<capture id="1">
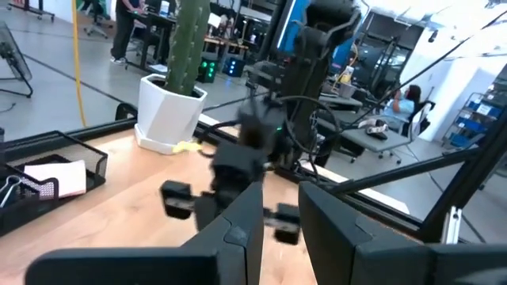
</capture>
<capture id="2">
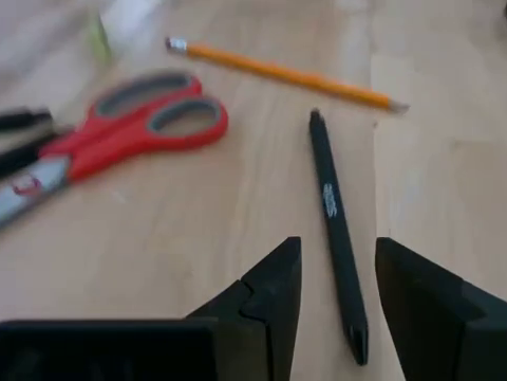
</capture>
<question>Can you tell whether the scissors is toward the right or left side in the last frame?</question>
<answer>left</answer>
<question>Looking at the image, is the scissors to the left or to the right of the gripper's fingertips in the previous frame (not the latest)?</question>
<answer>left</answer>
